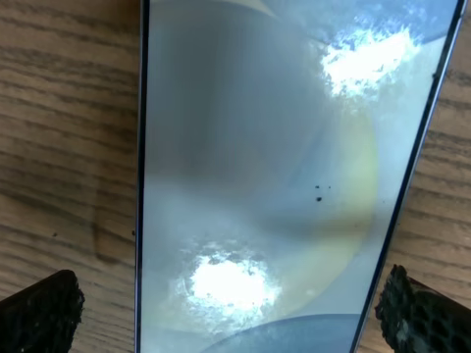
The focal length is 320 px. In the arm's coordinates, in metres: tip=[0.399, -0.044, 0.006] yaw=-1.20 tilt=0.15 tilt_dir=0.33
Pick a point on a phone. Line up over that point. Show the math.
Phone: at (289, 83)
Spot straight below the gripper: (234, 280)
Error right in the image ≈ 0.013 m
Error up in the image ≈ 0.059 m
Image right, in the arm's axes = (cos(yaw), sin(yaw)) = (cos(-1.20), sin(-1.20)) = (0.362, -0.932)
Image up, in the arm's axes = (-sin(yaw), cos(yaw)) = (0.932, 0.362)
Move = error right × image right + error up × image up = 0.013 × (0.362, -0.932) + 0.059 × (0.932, 0.362) = (0.060, 0.009) m
Target = tip + move = (0.399, -0.044) + (0.060, 0.009) = (0.459, -0.035) m
Length of the move = √(0.060² + 0.009²) = 0.061 m
Lined up before moving (within 0.02 m)? 0.061 ≥ 0.02, so no
